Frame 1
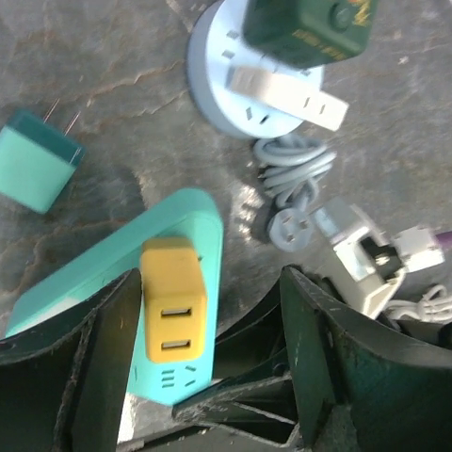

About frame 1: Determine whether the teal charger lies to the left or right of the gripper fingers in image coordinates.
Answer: left
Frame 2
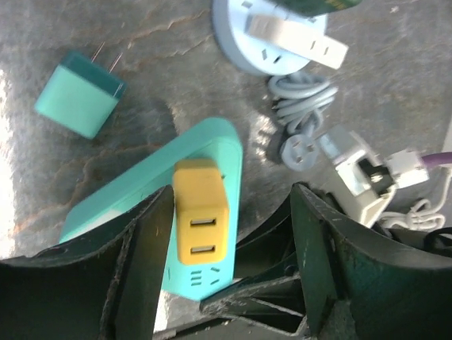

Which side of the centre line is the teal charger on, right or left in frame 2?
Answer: left
